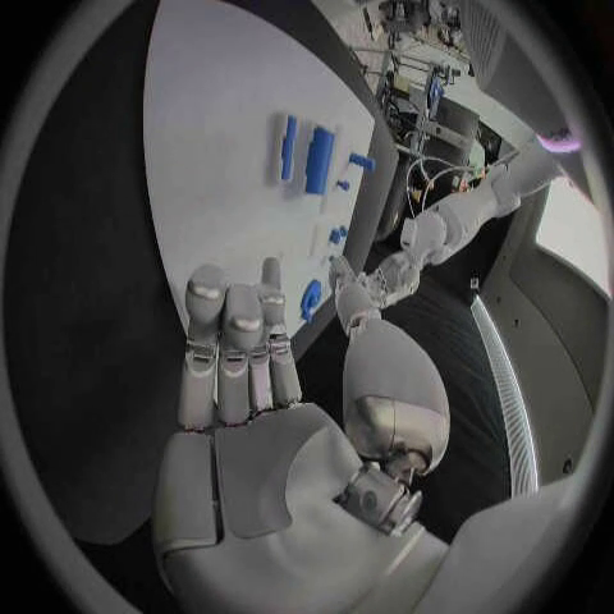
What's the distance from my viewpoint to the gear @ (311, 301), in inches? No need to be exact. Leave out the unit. 14
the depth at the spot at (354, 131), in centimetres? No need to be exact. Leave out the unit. 22
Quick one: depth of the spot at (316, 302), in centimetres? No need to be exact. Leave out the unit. 37
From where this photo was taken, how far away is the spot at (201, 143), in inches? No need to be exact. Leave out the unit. 3
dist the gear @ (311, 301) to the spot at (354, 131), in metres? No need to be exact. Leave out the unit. 0.27
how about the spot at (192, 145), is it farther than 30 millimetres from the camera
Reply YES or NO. YES.
